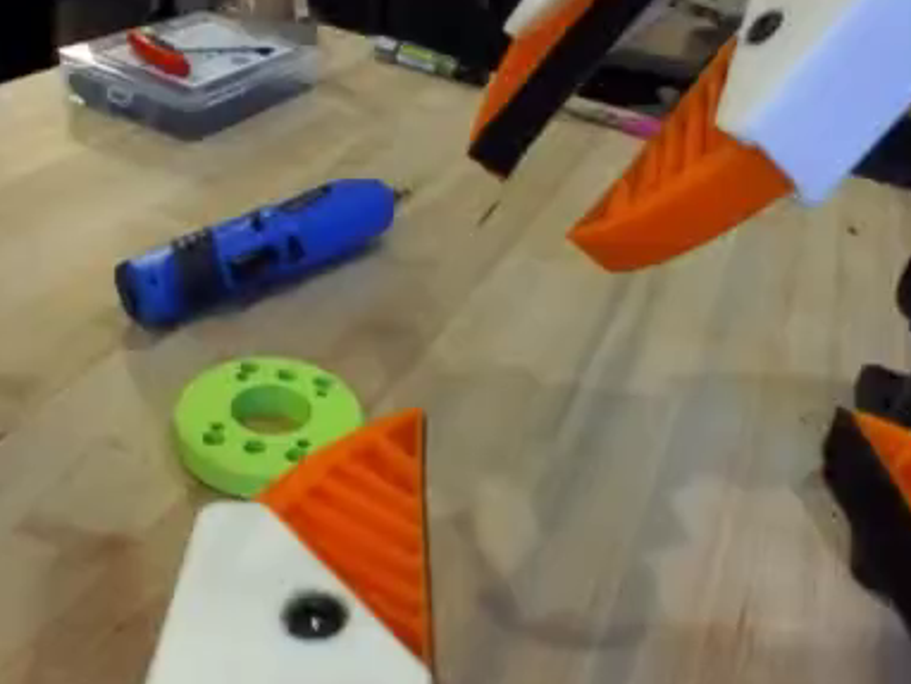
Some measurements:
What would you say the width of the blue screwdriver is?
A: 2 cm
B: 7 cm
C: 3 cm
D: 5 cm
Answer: D
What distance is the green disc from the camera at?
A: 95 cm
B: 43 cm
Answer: B
